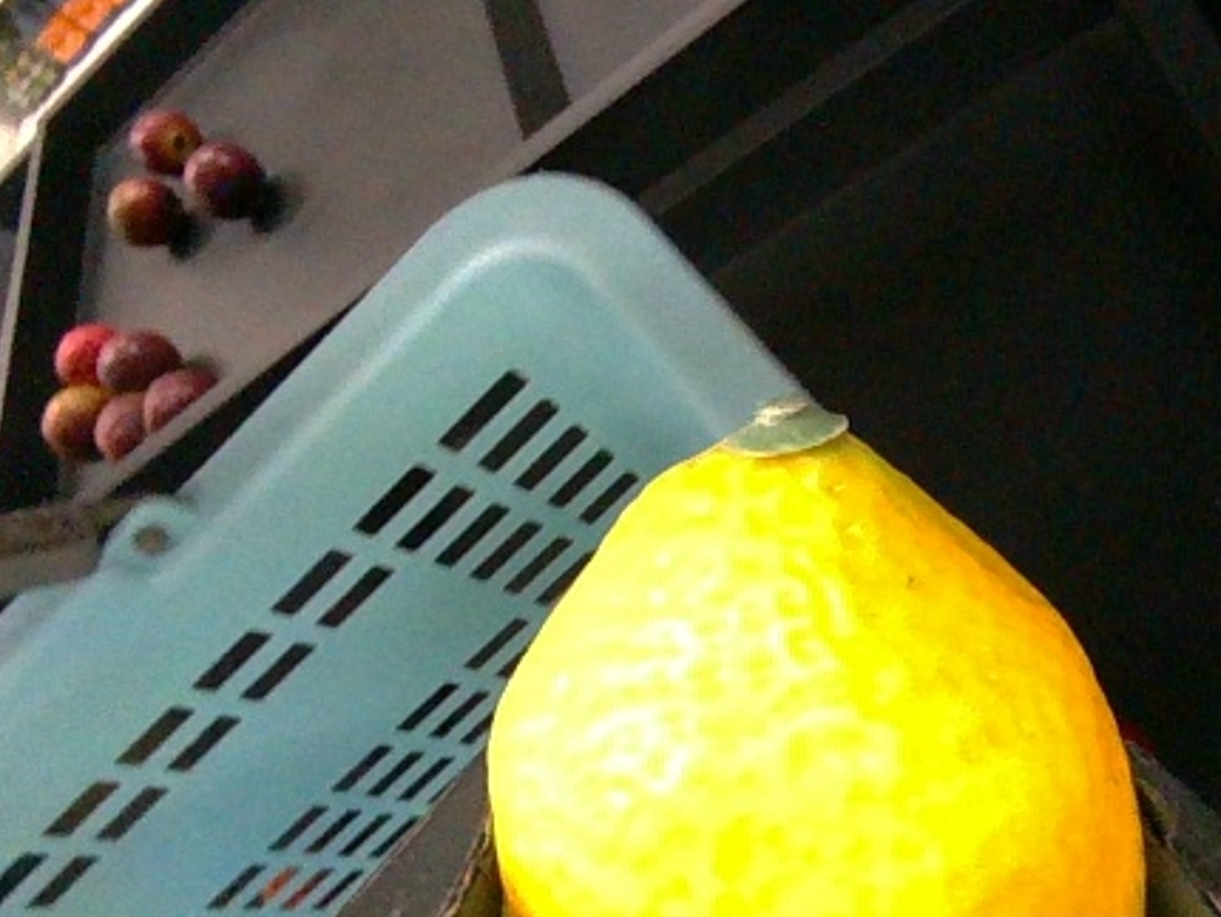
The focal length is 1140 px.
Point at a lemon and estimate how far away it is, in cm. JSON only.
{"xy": [819, 841], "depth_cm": 7.0}
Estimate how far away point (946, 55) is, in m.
0.644
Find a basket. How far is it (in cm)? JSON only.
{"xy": [106, 830], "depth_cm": 29.5}
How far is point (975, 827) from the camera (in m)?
0.070
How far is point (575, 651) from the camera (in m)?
0.080
